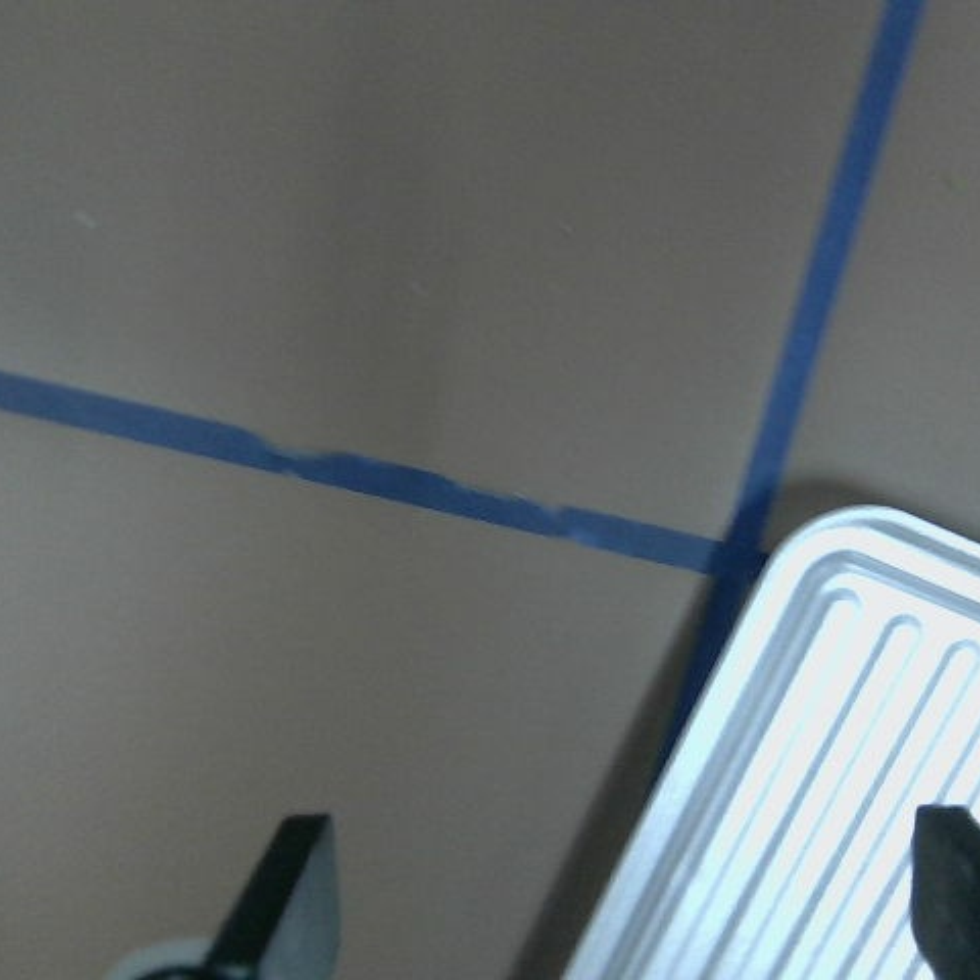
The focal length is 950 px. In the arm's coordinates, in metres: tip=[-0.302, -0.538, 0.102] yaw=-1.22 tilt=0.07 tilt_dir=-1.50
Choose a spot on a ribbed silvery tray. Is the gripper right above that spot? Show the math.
Ribbed silvery tray: at (903, 668)
Where the gripper would land: (565, 648)
Gap right in the image ≈ 0.096 m
Gap up in the image ≈ -0.009 m
Image right, in the arm's axes = (cos(yaw), sin(yaw)) = (cos(-1.22), sin(-1.22)) = (0.344, -0.939)
Image up, in the arm's axes = (-sin(yaw), cos(yaw)) = (0.939, 0.344)
Move = gap right × image right + gap up × image up = 0.096 × (0.344, -0.939) + (-0.009) × (0.939, 0.344) = (0.025, -0.093) m
Goal = tip + move = (-0.302, -0.538) + (0.025, -0.093) = (-0.277, -0.631) m
Distance to move = √(0.025² + (-0.093)²) = 0.096 m
Lined up (within 0.02 m)? 0.096 ≥ 0.02, so no
